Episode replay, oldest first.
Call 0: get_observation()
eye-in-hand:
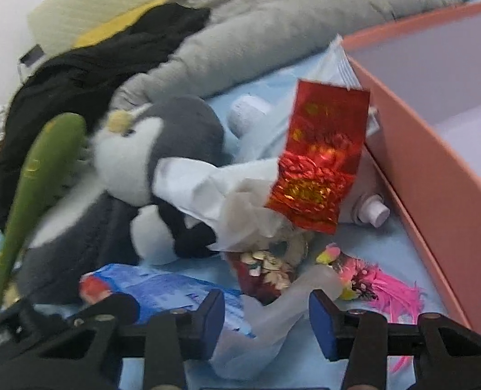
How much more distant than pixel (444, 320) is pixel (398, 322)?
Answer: 10.9 centimetres
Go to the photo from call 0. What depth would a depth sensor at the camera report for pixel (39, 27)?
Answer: 149.3 centimetres
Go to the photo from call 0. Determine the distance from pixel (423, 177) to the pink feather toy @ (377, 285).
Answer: 8.1 centimetres
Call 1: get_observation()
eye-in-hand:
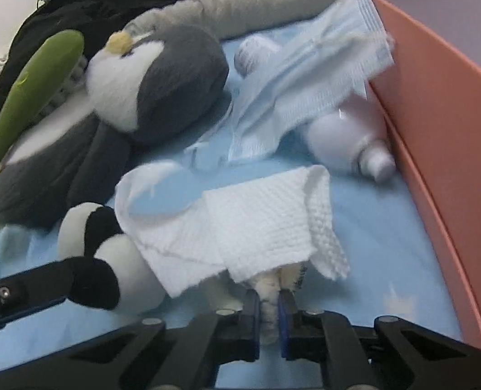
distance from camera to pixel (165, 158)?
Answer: 32.2 centimetres
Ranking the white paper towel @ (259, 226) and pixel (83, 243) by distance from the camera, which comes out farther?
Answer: pixel (83, 243)
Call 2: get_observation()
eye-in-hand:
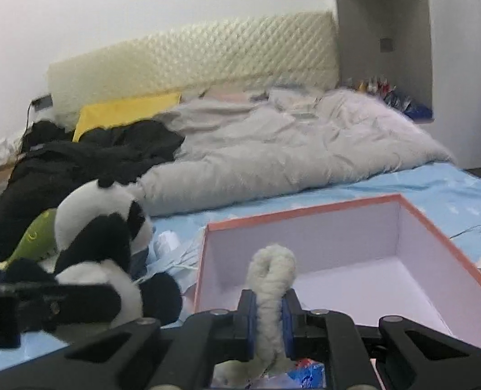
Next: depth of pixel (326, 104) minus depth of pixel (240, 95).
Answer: -38.4 centimetres
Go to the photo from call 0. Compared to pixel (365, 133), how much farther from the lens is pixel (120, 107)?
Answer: 31.9 centimetres
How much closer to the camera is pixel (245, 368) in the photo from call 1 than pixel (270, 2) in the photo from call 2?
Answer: 166.0 centimetres
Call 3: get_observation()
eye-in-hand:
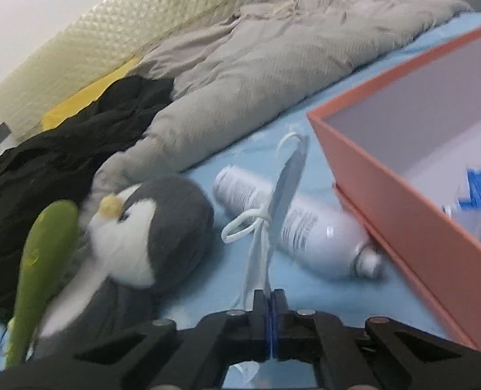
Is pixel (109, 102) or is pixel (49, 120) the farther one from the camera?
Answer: pixel (49, 120)
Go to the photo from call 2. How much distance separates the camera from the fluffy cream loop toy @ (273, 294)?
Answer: 12.7 centimetres
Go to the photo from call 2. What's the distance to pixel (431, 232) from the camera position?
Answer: 38.6 centimetres
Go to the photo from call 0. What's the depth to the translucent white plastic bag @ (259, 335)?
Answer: 18.3 centimetres
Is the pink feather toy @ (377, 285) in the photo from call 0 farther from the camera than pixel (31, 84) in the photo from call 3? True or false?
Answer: false
